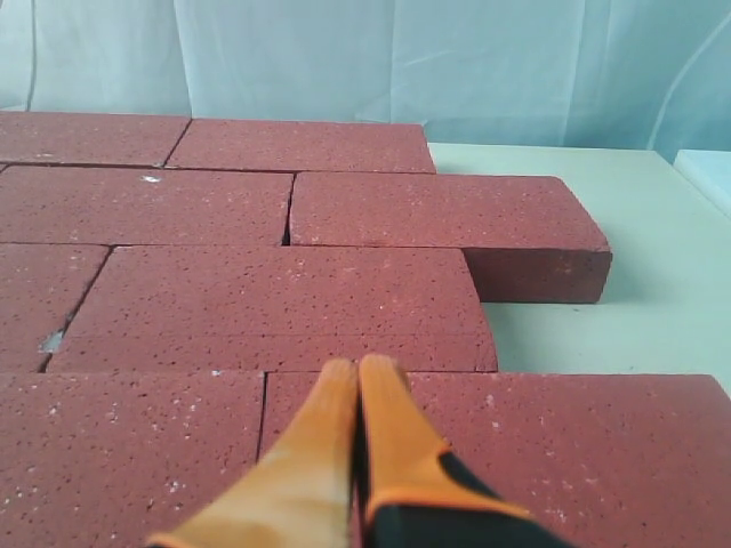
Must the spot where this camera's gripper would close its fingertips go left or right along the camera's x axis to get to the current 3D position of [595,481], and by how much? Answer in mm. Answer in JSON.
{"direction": "right", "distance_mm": 104}

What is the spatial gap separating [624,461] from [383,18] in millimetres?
547

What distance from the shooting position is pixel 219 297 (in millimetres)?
344

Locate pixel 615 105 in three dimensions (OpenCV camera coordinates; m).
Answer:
(0.317, -0.182, 0.714)

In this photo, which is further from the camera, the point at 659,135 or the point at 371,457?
the point at 659,135

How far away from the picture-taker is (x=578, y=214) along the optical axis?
44.8 centimetres

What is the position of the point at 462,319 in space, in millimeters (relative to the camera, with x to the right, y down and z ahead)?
(59, 41, 336)

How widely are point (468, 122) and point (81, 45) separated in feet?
1.583

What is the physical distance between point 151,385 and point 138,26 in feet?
1.749

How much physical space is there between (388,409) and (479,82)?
0.661 meters

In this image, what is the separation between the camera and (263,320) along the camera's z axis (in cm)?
32.8

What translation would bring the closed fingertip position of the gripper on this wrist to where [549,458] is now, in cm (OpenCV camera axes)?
(8.6, 6.4, 14.0)

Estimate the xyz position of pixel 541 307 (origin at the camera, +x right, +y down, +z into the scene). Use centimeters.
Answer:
(13.6, 4.4, 42.9)

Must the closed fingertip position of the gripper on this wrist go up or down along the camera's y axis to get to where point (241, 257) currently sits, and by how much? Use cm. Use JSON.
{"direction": "up", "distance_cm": 2.7}

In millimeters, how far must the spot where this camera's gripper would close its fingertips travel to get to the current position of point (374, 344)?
197

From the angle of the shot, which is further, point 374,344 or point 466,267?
point 466,267

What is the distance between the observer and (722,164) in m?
0.630

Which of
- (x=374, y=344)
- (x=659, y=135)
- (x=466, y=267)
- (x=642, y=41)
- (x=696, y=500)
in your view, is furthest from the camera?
(x=659, y=135)

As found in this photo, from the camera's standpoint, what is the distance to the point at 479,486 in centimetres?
7.3

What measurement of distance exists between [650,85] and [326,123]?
41.2 centimetres

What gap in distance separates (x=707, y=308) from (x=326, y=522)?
461mm

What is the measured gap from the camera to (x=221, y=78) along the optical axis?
27.55 inches

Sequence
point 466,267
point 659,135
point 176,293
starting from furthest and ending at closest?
point 659,135 → point 466,267 → point 176,293

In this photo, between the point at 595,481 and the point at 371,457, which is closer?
the point at 371,457

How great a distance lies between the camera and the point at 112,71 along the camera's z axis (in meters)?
0.699

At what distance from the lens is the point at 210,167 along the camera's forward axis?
1.621ft

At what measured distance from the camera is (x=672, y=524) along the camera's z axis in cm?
23.6
